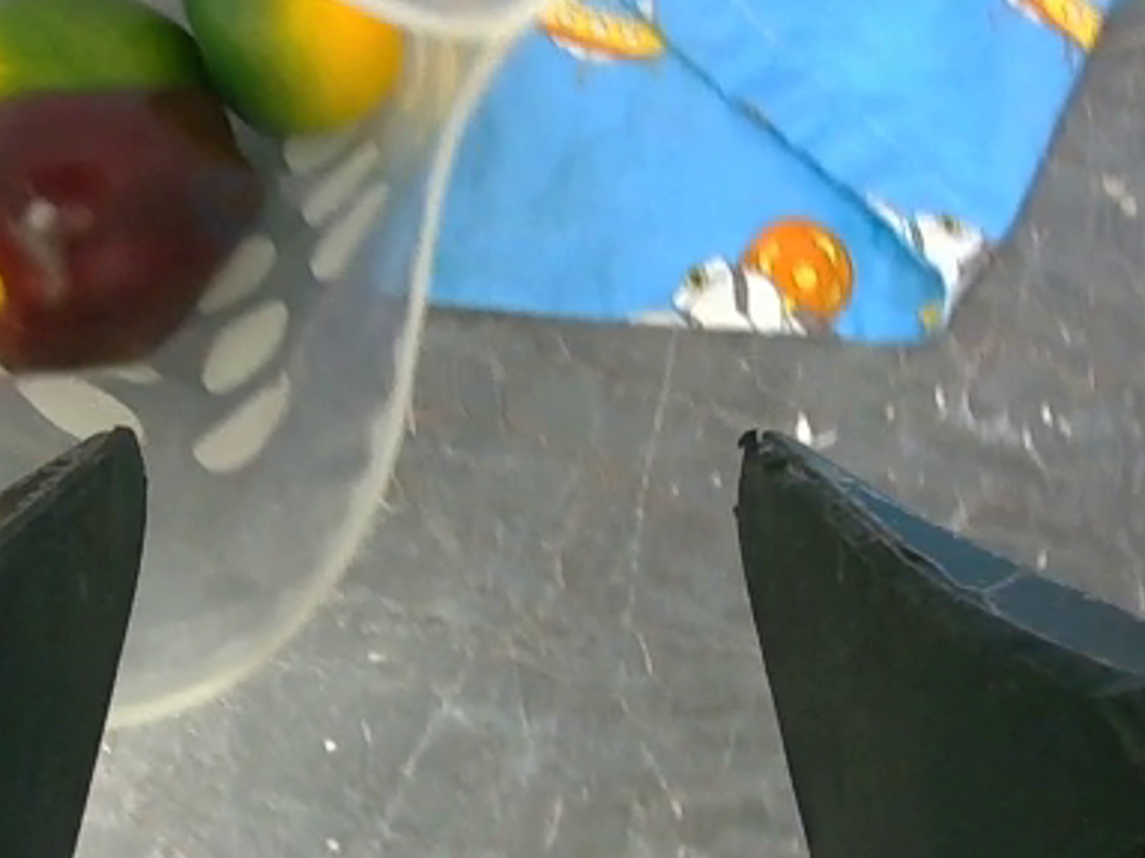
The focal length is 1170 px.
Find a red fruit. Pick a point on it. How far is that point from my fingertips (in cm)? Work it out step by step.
Where the fingertips would meet: at (436, 447), depth ≈ 14.9 cm
Red fruit: at (82, 213), depth ≈ 28.4 cm
Forward = object depth − fingertip depth = 28.4 − 14.9 = 13.5 cm
Right of the fingertips ≈ -8.8 cm
Down from the fingertips ≈ -4.1 cm
Straight-line distance = √(forward² + right² + down²) = √(13.5² + (-8.8)² + (-4.1)²) = 16.6 cm
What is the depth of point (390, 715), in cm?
32.8
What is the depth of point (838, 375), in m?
0.35
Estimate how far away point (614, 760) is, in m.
0.32
